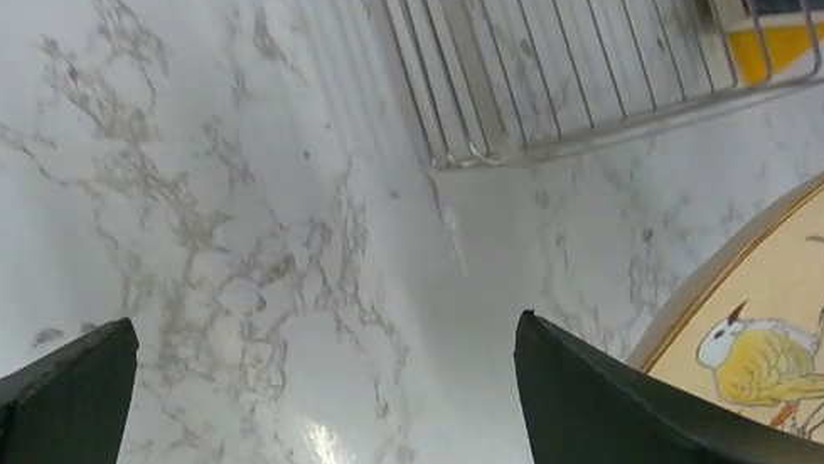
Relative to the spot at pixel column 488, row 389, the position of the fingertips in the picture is higher.
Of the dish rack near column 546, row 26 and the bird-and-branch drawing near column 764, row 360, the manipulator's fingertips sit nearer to the bird-and-branch drawing.
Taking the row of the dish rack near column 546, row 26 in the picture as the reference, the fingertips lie below it.
